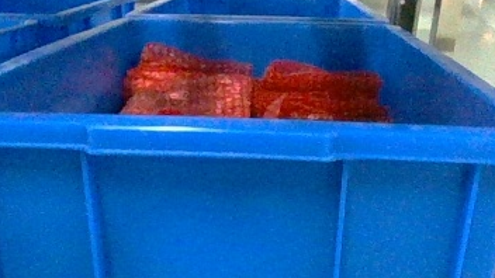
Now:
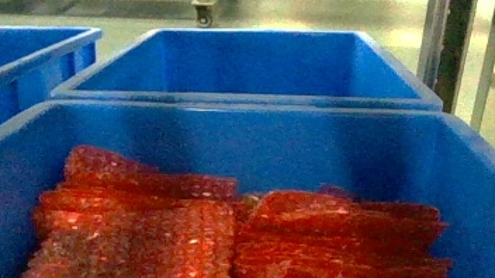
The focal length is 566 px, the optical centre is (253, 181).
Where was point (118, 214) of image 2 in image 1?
[178, 80]
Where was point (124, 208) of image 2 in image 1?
[181, 78]
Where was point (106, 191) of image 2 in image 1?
[168, 68]
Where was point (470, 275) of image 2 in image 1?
[392, 103]
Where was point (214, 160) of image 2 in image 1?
[236, 58]
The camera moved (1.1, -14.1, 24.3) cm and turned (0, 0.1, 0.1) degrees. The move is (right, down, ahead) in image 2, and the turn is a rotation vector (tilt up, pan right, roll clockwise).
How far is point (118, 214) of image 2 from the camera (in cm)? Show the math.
In image 1: (178, 80)
Lens distortion: small
With the camera's turn undone = (178, 80) rotated by (0, -0.1, -0.1) degrees = (177, 80)
Shift in y = 80 - 214 = -134 px
Pixels from centre = 80 - 181 = -101 px
Depth = (focal length * move down - pixels from centre * move ahead) / shift = (566 * (-14.1) - (-101) * 24.3) / (-134) = (-7980.6 - (-2454.3)) / (-134) = -5526.3 / (-134) = 41.2 cm
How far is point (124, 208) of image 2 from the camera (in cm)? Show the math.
In image 1: (181, 78)
Lens distortion: small
With the camera's turn undone = (181, 78) rotated by (0, -0.1, -0.1) degrees = (180, 78)
Shift in y = 78 - 208 = -130 px
Pixels from centre = 78 - 181 = -103 px
Depth = (focal length * move down - pixels from centre * move ahead) / shift = (566 * (-14.1) - (-103) * 24.3) / (-130) = (-7980.6 - (-2502.9)) / (-130) = -5477.7 / (-130) = 42.1 cm
